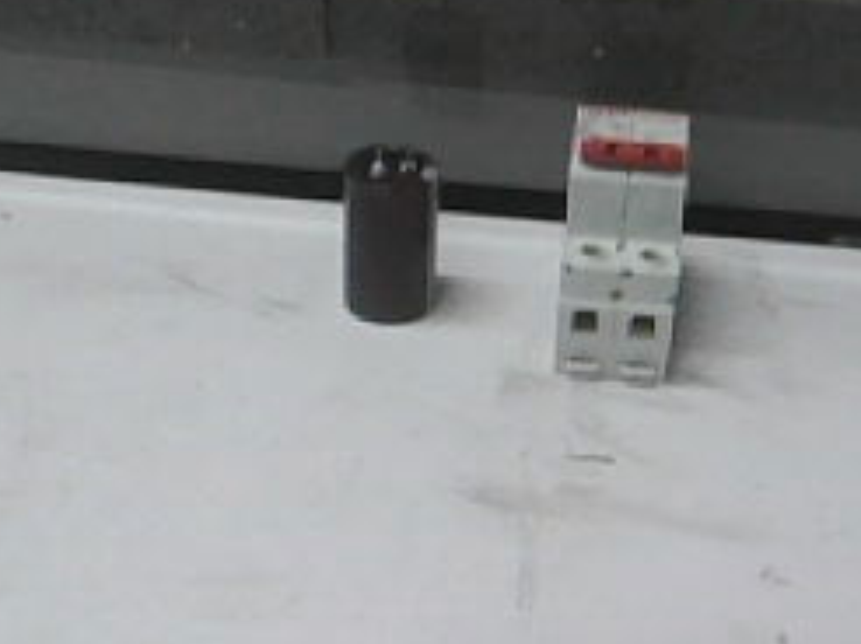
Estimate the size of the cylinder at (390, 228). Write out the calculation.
Actual span ≈ 5.6 cm
Endpoints: (390, 148), (390, 323)
Span in the image = 323 - 148 = 175 px
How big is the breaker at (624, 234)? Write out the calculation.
Actual span ≈ 8.3 cm
Endpoints: (612, 377), (635, 108)
Span in the image = sqrt((635 - 612)^2 + (377 - 108)^2) = 270 px
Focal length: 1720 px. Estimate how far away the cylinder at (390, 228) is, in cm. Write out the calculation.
Distance = focal length * actual span / span in the image = 1720 * 5.6 / 175 = 55.0 cm
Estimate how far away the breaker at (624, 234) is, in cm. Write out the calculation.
Distance = focal length * actual span / span in the image = 1720 * 8.3 / 270 = 52.9 cm
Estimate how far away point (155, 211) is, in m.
0.60
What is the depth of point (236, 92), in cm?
60.3
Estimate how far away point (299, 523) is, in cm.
46.9
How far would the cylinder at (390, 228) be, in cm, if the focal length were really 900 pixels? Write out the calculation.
Distance = focal length * actual span / span in the image = 900 * 5.6 / 175 = 28.8 cm
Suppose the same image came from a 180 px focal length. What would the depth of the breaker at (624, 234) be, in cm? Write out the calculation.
Distance = focal length * actual span / span in the image = 180 * 8.3 / 270 = 5.5 cm
